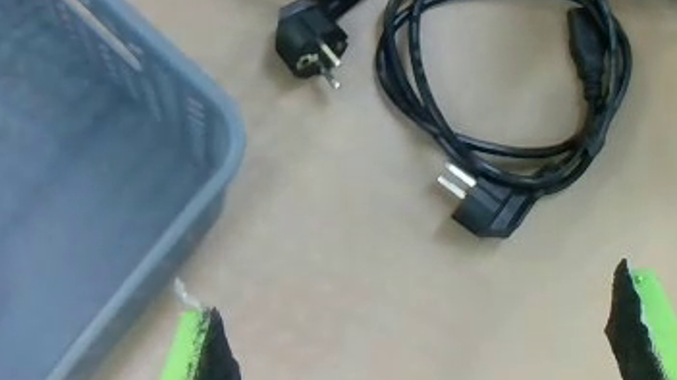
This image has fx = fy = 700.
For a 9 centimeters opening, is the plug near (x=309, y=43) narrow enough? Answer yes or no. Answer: Yes
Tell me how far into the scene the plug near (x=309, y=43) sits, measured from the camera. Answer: About 37 centimeters
